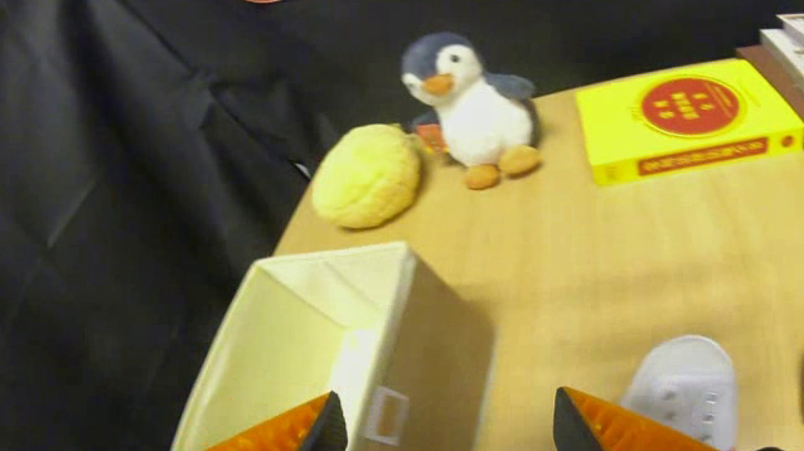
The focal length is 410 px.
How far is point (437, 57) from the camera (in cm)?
44.1
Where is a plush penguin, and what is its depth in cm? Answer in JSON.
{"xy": [483, 108], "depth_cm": 48.2}
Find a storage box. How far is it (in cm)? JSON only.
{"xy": [348, 323], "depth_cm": 45.6}
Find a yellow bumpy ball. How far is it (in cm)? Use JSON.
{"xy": [364, 180], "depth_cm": 53.0}
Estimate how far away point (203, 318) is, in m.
0.91
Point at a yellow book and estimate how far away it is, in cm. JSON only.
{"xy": [684, 117], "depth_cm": 40.7}
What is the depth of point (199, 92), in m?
0.84
